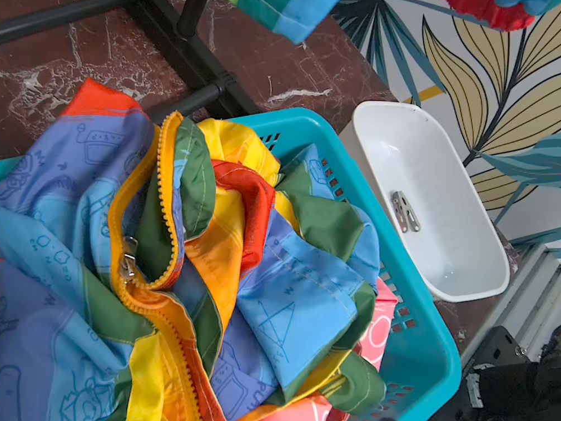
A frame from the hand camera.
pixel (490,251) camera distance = 539mm
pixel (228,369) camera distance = 204mm
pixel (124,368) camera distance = 187mm
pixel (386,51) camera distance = 753mm
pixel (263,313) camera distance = 221mm
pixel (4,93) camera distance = 331mm
